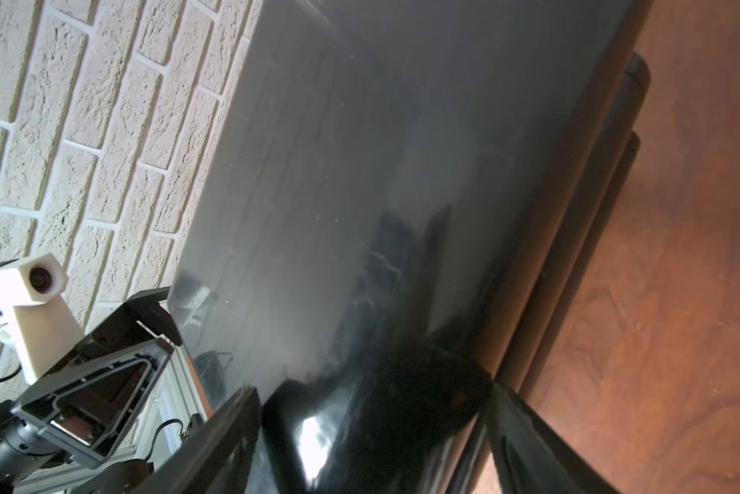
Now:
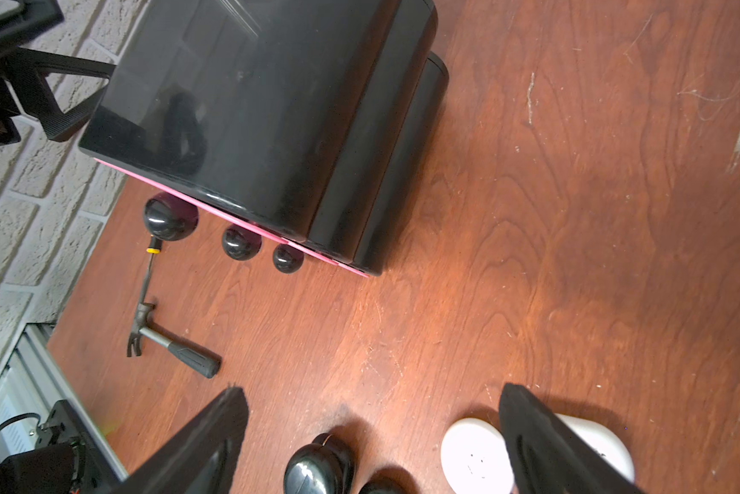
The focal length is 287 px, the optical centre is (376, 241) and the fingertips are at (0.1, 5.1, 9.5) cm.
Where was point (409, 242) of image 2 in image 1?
[547, 381]
